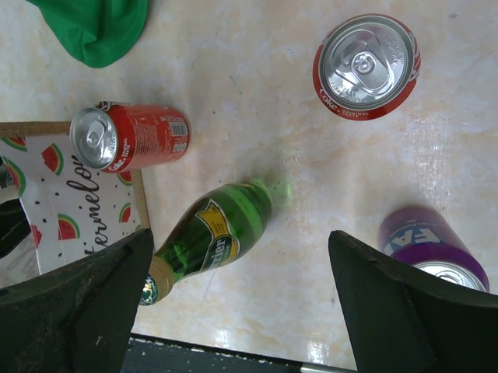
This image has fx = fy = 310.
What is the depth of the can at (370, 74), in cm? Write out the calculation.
Real size ≈ 6.1 cm
Edges: (344, 22), (389, 112)
Size in the image = √((389 − 344)² + (112 − 22)²) = 101 px
Distance from the camera = focal length × real size ÷ size in the image = 310 × 6.1 ÷ 101 = 18.7 cm
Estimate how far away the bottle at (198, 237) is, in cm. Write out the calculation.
Real size ≈ 4.9 cm
Edges: (185, 213), (215, 268)
Size in the image = √((215 − 185)² + (268 − 213)²) = 63 px
Distance from the camera = focal length × real size ÷ size in the image = 310 × 4.9 ÷ 63 = 24.1 cm
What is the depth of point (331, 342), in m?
0.348
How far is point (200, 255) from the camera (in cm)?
21.8
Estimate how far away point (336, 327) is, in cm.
34.3
